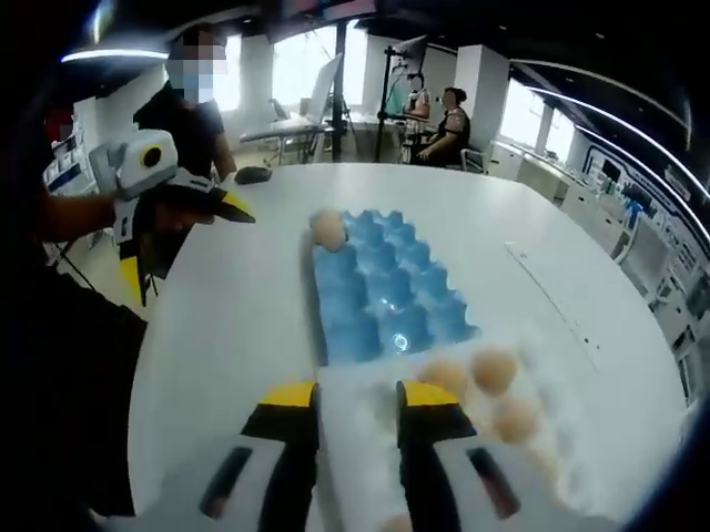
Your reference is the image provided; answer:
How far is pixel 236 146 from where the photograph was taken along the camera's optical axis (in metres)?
3.518

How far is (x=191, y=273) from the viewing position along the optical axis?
0.267 m

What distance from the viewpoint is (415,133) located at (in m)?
2.287

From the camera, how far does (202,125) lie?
1.759 ft

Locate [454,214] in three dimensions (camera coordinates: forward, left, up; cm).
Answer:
(45.0, -20.2, 12.5)

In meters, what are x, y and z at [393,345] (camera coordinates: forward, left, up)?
(0.187, -0.029, -0.060)

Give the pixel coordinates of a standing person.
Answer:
(183, 105)

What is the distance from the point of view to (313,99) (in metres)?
0.690

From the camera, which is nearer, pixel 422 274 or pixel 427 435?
pixel 427 435

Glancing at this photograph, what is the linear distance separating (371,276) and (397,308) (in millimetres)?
42

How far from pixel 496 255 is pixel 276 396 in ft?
1.290

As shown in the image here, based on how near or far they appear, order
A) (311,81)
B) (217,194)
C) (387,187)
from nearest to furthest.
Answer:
(217,194) → (387,187) → (311,81)

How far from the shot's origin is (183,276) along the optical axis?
0.857 feet

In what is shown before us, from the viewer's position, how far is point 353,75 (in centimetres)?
313.2

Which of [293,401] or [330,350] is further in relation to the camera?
[330,350]

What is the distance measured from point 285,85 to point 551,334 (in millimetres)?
4679

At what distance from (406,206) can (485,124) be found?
4.398 metres

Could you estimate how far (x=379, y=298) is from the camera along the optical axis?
0.733 feet
